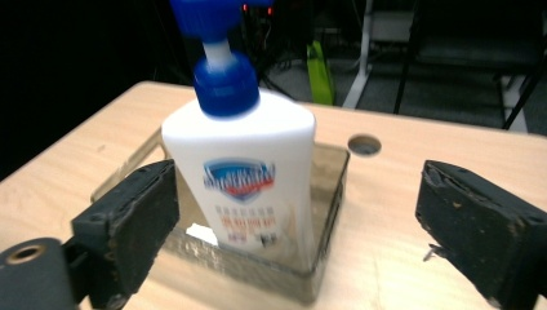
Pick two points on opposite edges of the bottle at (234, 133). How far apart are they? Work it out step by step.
True size ≈ 9.1 cm
Edge pixels: (161, 133), (314, 135)
Size in the image = √((314 − 161)² + (135 − 133)²) = 153 px
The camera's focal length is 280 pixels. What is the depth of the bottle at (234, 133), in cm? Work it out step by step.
Depth = focal length × true size / size in the image = 280 × 9.1 / 153 = 16.7 cm
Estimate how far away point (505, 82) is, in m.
1.487
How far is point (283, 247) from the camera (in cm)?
23.6
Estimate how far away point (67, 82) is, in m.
1.232
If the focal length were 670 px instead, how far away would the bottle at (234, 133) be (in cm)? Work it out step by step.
Depth = focal length × true size / size in the image = 670 × 9.1 / 153 = 39.8 cm
